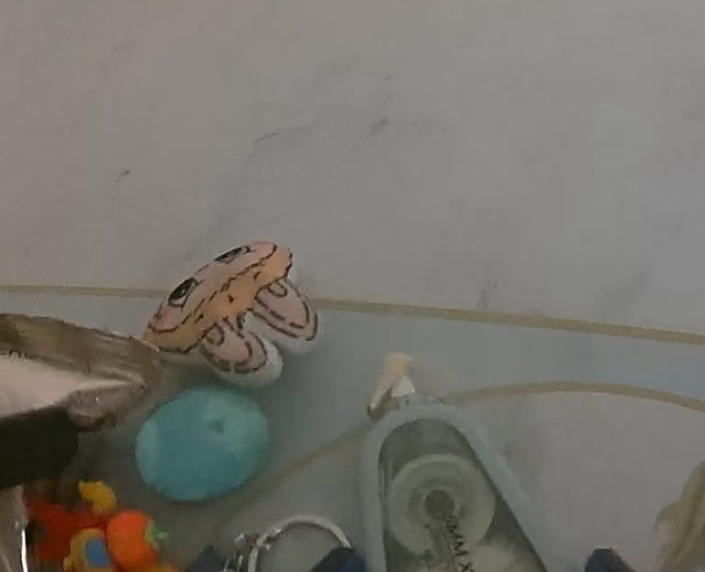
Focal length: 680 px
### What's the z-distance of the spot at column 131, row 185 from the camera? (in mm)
The estimated depth of the spot at column 131, row 185 from the camera is 286 millimeters.

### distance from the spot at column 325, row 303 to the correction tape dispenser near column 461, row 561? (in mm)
The correction tape dispenser near column 461, row 561 lies at a distance from the spot at column 325, row 303 of about 107 millimeters.

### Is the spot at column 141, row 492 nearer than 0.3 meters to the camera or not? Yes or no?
yes

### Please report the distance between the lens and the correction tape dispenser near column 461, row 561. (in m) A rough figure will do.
In this image, the depth of the correction tape dispenser near column 461, row 561 is roughly 0.13 meters.

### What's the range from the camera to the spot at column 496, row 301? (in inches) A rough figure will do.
In camera coordinates, the spot at column 496, row 301 has a depth of 8 inches.

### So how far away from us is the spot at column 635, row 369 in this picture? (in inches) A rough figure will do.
Relative to the camera, the spot at column 635, row 369 sits at a depth of 7 inches.

